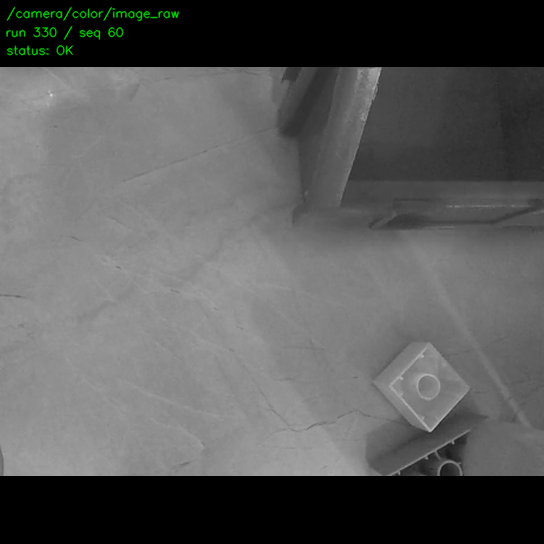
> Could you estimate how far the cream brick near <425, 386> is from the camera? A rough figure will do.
24 cm.
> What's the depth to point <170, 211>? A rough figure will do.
25 cm.
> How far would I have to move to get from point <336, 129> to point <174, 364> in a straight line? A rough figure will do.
14 cm.
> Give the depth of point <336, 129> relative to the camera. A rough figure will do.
17 cm.
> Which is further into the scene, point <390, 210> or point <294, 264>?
Point <294, 264>.
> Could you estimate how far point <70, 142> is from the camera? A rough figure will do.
24 cm.
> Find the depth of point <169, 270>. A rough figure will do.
24 cm.
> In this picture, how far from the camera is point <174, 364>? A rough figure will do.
24 cm.
